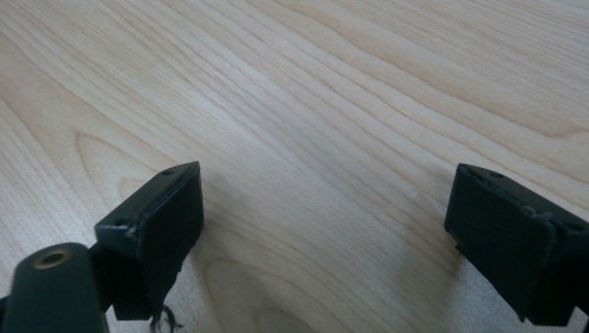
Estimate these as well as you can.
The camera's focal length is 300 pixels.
measured depth of the spot at pixel (149,64) (mm): 141
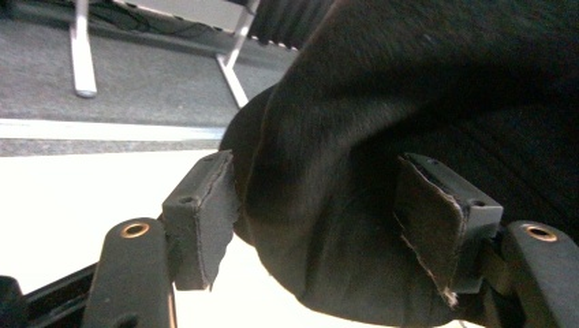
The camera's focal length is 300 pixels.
measured depth of the spot at pixel (219,70) (mm): 1798
